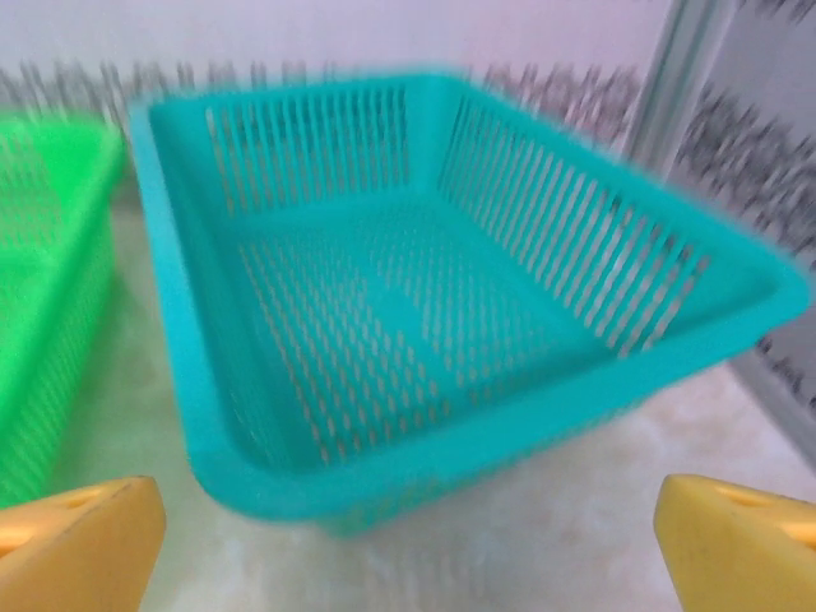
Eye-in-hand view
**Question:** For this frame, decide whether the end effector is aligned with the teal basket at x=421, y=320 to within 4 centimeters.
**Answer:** nope

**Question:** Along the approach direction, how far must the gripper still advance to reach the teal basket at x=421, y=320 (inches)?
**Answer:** 9.1 inches

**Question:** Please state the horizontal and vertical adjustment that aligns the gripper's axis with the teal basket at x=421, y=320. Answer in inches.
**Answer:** right: 0.4 inches and down: 3.1 inches

